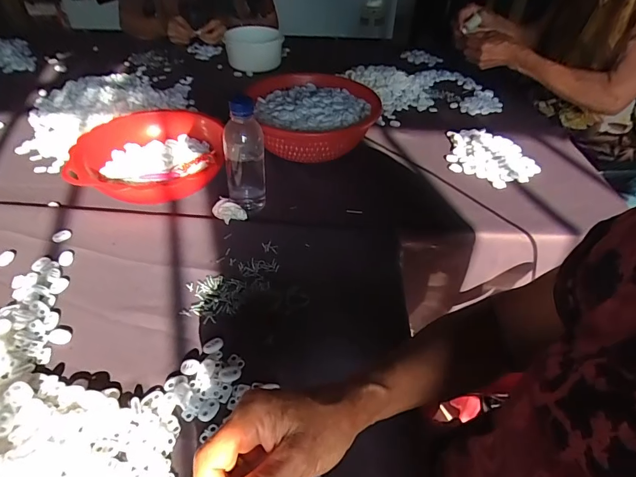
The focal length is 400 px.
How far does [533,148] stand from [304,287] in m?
0.59

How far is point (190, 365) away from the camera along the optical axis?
408 millimetres

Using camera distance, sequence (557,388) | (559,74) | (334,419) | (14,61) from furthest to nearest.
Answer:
(14,61)
(559,74)
(334,419)
(557,388)

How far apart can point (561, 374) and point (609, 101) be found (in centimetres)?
77.1

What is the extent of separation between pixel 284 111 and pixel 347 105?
0.388 ft

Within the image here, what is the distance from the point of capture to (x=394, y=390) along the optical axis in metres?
0.30

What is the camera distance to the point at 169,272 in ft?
1.66

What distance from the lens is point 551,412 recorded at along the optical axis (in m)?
0.22

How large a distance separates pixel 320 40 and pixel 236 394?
267.4 cm

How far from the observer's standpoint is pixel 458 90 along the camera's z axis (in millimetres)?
1000

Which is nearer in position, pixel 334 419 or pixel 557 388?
pixel 557 388

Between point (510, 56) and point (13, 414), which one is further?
point (510, 56)

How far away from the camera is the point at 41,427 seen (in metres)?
0.35

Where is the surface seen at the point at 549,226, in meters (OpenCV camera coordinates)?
(0.361, -0.019, 0.619)

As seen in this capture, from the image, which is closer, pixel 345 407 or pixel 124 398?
pixel 345 407

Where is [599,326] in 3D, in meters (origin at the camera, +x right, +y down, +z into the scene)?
(0.173, 0.054, 0.244)

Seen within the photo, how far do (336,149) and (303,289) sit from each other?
29.2cm

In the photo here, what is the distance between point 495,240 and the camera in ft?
2.04

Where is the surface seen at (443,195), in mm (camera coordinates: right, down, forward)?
(215, -74, 683)

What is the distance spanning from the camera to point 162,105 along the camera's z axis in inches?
33.77

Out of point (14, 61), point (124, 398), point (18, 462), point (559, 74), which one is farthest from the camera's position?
point (14, 61)

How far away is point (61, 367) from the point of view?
0.41 meters

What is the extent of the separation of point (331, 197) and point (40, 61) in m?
0.96
